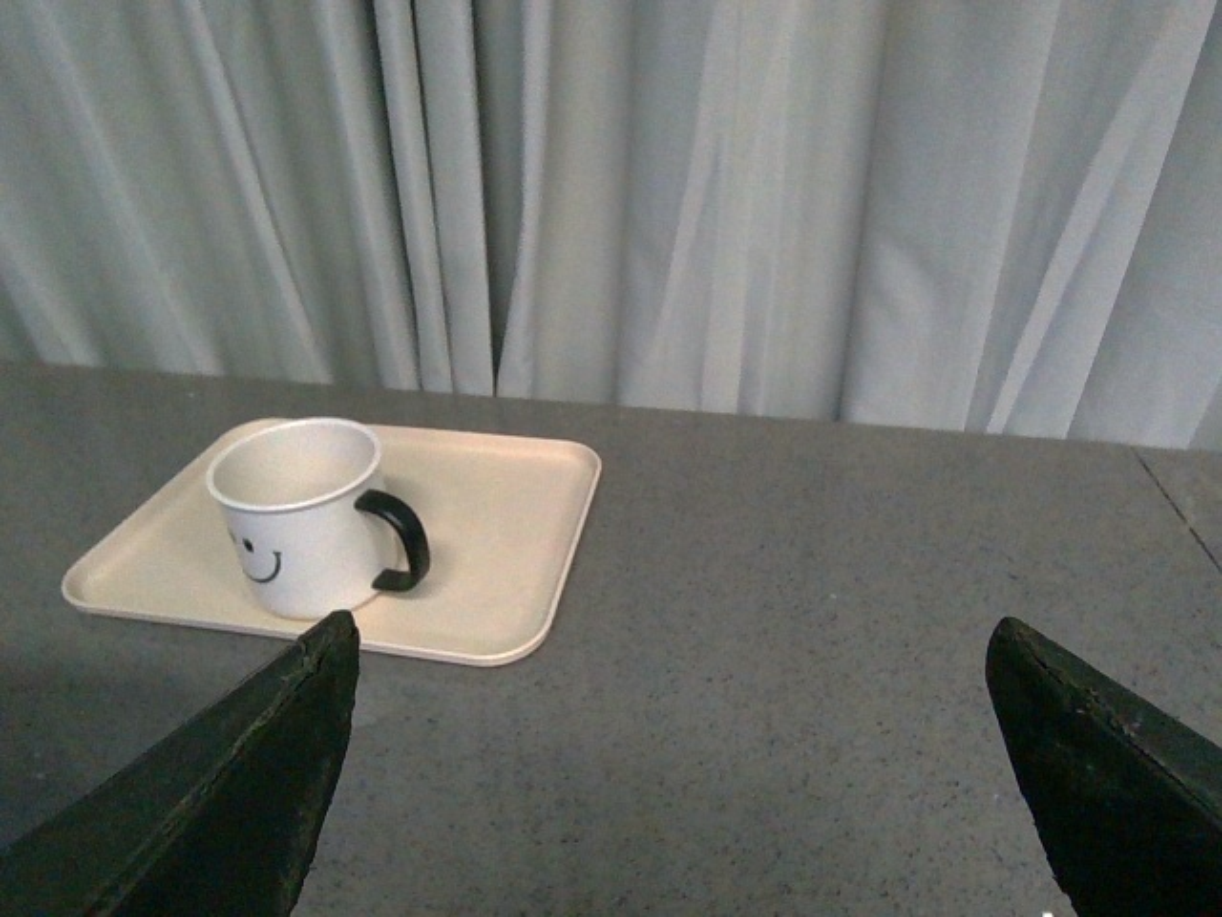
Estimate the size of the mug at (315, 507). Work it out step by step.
Actual span ≈ 12.0 cm
Opposite edges: (280, 422), (356, 606)
Span in the image = √((356 − 280)² + (606 − 422)²) = 199 px
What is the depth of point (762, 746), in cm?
37.3
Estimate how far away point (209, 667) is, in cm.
41.9
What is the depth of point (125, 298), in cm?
72.0
